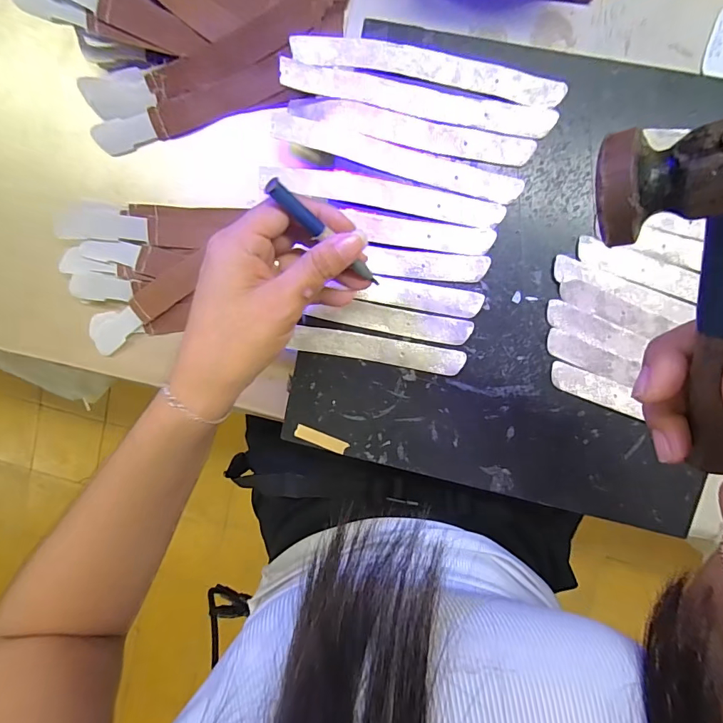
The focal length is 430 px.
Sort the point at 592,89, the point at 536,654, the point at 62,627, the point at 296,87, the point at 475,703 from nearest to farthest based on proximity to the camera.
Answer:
the point at 475,703 → the point at 536,654 → the point at 62,627 → the point at 592,89 → the point at 296,87

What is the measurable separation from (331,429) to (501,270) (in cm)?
17.0

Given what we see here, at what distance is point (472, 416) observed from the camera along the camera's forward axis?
12.33 inches

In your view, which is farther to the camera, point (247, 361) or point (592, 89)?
point (592, 89)

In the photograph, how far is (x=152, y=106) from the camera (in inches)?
13.65

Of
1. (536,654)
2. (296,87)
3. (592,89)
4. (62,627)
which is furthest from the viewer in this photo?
(296,87)

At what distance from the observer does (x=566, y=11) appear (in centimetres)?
31.6

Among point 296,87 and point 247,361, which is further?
point 296,87

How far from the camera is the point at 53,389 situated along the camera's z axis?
1.766 feet

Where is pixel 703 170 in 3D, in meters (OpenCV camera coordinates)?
(0.079, -0.044, 0.099)

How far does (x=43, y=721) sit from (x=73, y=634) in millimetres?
40

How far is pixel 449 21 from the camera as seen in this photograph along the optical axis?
0.327 m

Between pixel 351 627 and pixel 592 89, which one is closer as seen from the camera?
pixel 351 627

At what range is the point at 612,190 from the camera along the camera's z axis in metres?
0.108

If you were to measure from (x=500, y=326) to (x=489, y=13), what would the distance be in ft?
0.785

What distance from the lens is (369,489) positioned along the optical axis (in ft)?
1.242

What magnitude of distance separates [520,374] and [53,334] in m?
0.410

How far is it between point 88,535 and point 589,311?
0.341 meters

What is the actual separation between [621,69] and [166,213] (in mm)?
355

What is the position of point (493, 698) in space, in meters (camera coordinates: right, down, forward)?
(0.056, 0.144, 0.182)

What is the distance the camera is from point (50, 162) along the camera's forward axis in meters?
0.369

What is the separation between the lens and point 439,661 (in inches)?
7.37

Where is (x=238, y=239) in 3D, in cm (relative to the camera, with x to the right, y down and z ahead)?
(-6.2, -6.1, 21.5)
